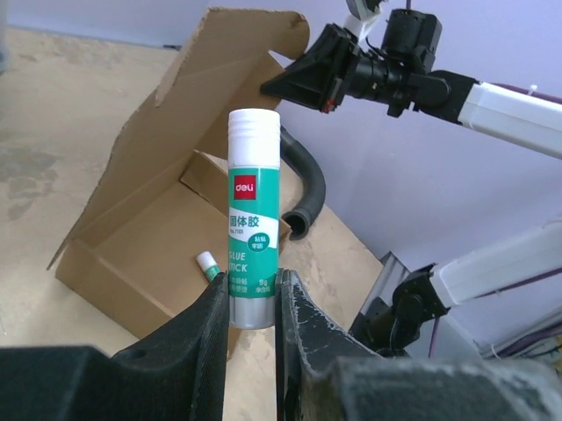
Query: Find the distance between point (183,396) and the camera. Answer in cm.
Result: 7.0cm.
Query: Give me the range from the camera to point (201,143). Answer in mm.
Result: 548mm.
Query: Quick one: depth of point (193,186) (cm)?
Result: 58.6cm.
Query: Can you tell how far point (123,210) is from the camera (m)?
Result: 0.426m.
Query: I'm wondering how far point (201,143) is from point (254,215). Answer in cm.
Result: 43.9cm.
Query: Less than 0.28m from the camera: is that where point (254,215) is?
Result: Yes.
